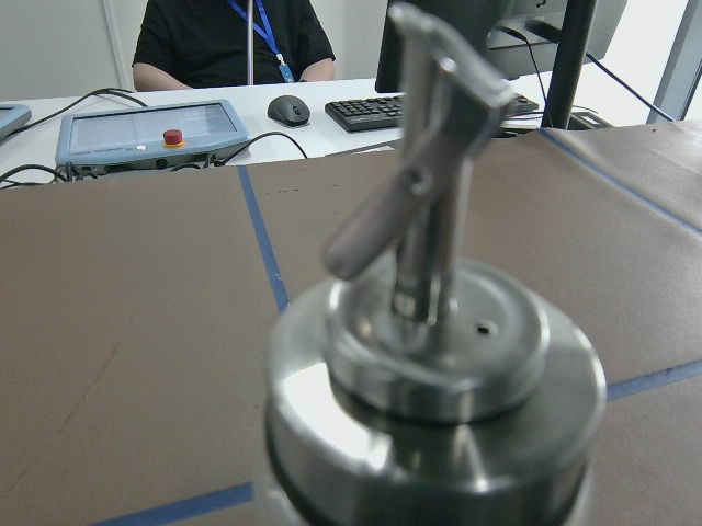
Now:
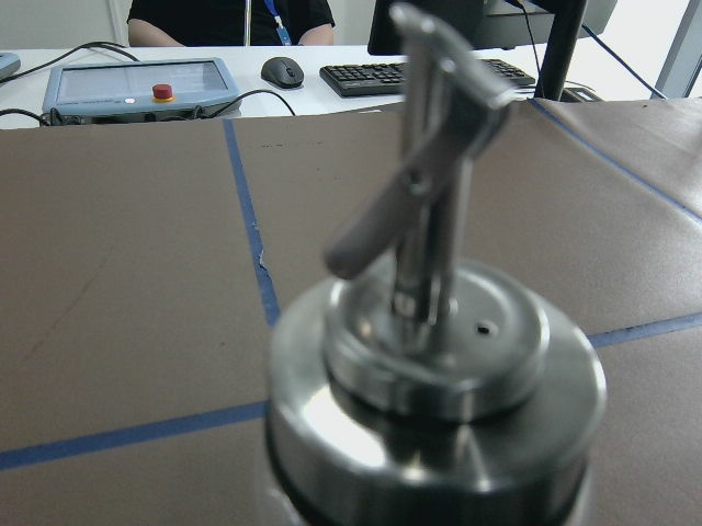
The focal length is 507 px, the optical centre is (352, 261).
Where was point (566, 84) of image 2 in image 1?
[572, 110]
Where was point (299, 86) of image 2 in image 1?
[306, 123]
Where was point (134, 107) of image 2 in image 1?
[145, 154]
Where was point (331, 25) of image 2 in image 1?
[332, 59]
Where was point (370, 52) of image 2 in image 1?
[377, 90]
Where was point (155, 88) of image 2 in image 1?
[165, 133]
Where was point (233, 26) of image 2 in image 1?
[236, 66]
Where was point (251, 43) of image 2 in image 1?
[255, 81]
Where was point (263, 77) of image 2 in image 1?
[270, 116]
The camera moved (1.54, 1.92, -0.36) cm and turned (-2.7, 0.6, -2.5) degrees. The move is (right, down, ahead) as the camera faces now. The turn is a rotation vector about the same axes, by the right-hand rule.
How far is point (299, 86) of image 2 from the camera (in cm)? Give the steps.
In image 1: (306, 123)
Lens distortion: small
Without the rotation = (306, 123) rotated by (2.7, -0.6, 2.5) degrees = (307, 95)
Parallax in y = 95 - 86 = 9 px, too small to triangulate
Estimated depth ≈ 99.1 cm
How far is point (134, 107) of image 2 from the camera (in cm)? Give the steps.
In image 1: (145, 154)
Lens distortion: small
Without the rotation = (145, 154) rotated by (2.7, -0.6, 2.5) degrees = (142, 119)
Parallax in y = 119 - 107 = 12 px
Pixels from centre = 119 - 261 = -142 px
Depth = (focal length · move down - pixels from centre · move ahead) / parallax = (507 · 1.92 - (-142) · (-0.36)) / 12 = (973.44 - 51.12) / 12 = 922.32 / 12 = 76.9 cm
